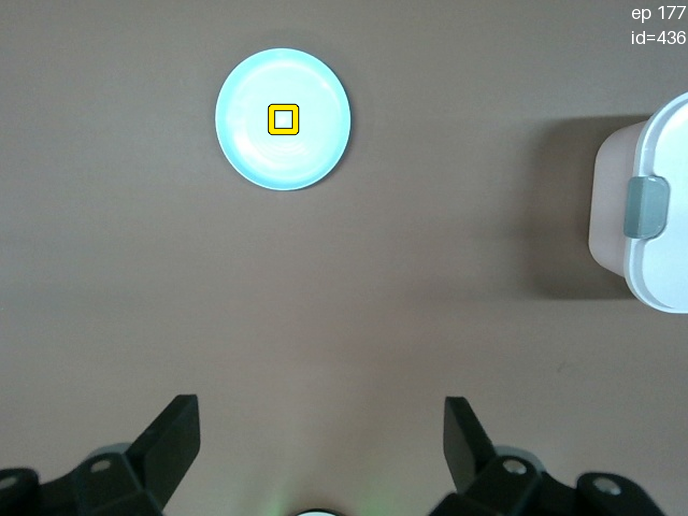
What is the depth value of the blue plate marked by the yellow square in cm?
The depth is 57.7 centimeters.
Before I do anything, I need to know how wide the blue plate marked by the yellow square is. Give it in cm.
Probably around 18.6 centimeters.
